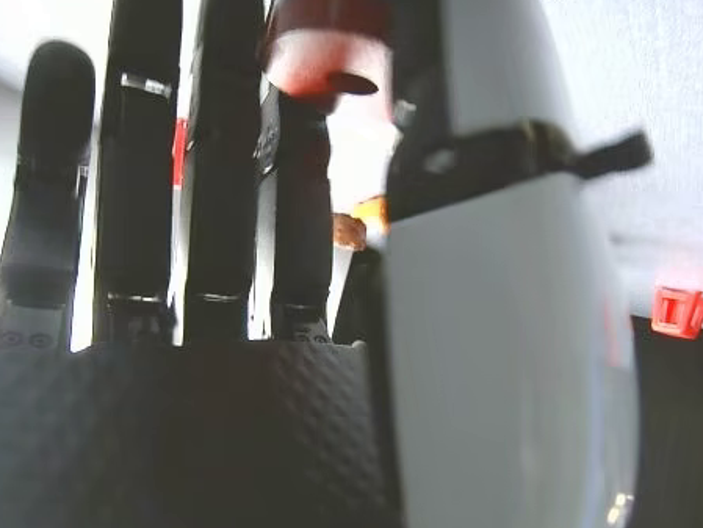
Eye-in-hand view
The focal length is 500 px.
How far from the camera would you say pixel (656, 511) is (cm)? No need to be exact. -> roughly 83 cm
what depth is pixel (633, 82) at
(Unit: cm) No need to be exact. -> roughly 15 cm
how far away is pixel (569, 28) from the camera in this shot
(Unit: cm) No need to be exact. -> roughly 13 cm
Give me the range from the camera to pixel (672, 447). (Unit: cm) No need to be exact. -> roughly 85 cm
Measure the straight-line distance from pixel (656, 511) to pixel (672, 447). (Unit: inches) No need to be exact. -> roughly 4 in
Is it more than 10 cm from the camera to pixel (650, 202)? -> yes
